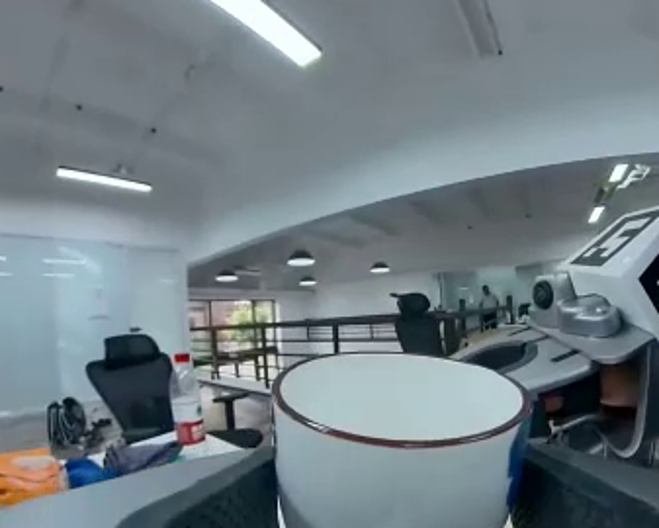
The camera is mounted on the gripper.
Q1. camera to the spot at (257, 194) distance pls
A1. ~4.52 m.

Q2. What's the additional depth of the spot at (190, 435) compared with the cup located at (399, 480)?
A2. ~0.50 m.

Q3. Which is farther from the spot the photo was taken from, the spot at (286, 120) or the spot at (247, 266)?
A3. The spot at (247, 266).

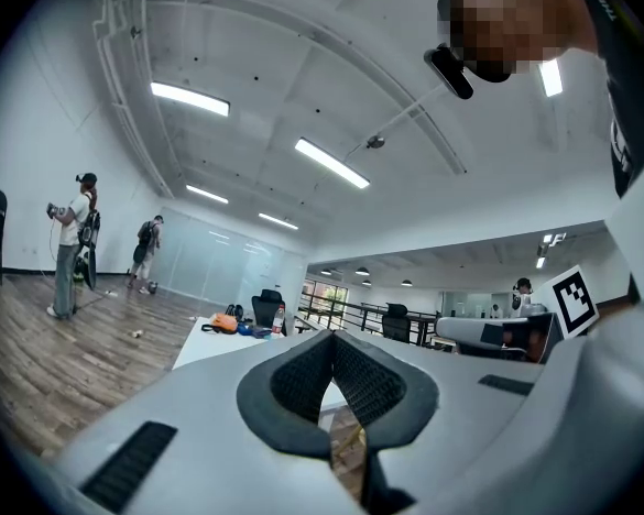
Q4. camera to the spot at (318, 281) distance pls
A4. ~6.57 m.

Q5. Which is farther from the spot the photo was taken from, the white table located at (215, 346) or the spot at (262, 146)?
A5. The spot at (262, 146).

